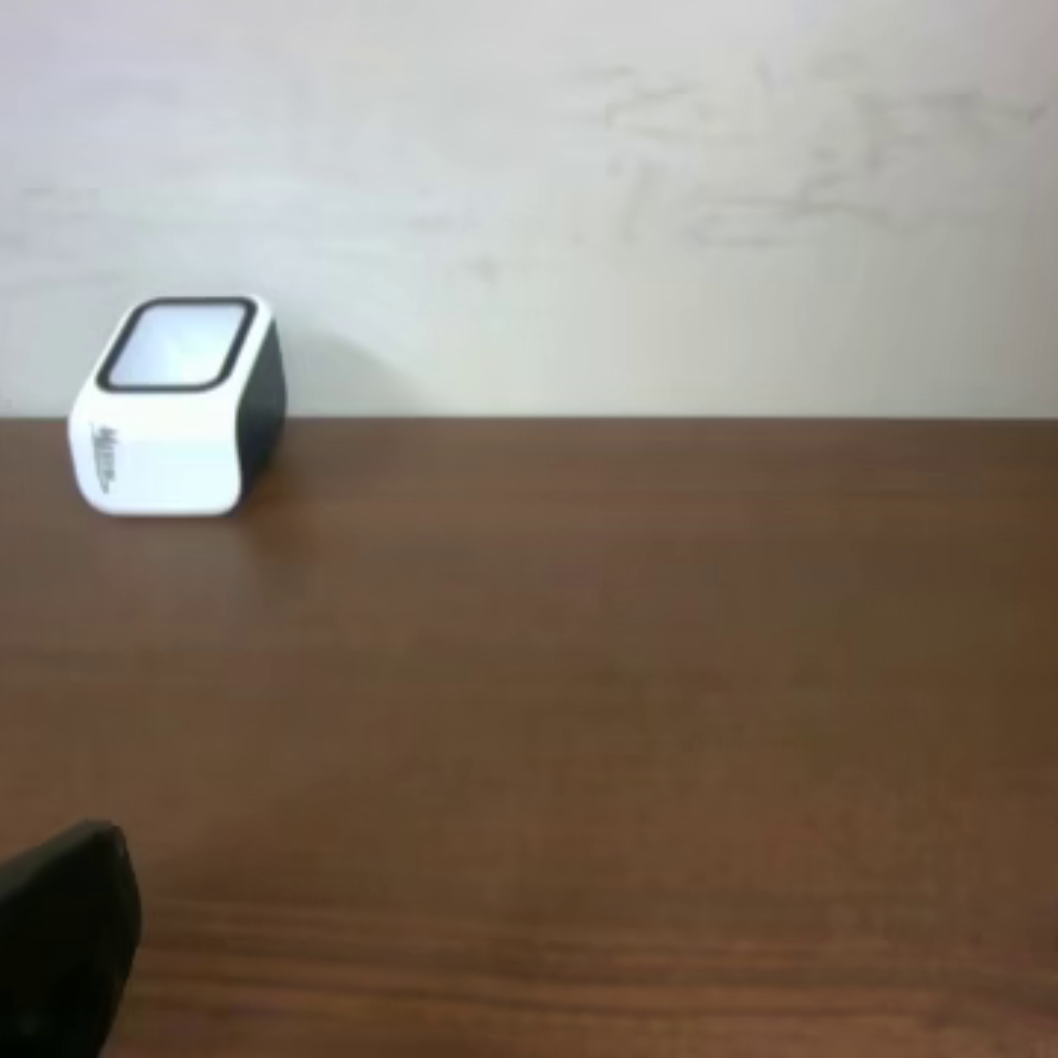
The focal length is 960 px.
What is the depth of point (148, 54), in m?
0.536
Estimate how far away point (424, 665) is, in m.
0.400
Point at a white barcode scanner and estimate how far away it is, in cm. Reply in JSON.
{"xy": [177, 415], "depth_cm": 49.5}
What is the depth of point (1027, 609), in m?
0.432
